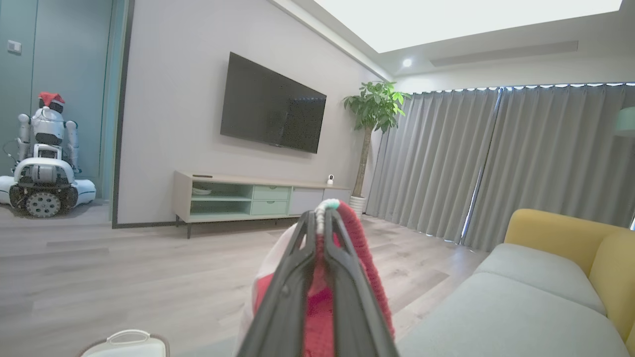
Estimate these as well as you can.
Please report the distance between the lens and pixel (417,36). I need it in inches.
103.4 inches
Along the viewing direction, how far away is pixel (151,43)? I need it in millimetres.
1763 millimetres
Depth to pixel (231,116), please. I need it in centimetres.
223.7 centimetres
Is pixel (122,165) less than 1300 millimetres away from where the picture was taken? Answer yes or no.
no
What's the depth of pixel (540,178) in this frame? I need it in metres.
2.694 metres
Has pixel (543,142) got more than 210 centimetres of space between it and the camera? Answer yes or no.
yes
